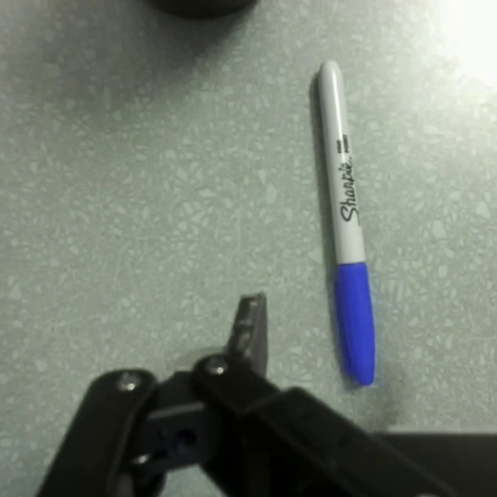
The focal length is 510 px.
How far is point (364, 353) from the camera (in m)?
0.211
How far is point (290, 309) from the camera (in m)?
0.219
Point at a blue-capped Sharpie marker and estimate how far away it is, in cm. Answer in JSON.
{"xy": [351, 278], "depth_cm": 21.3}
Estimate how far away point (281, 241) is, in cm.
21.9
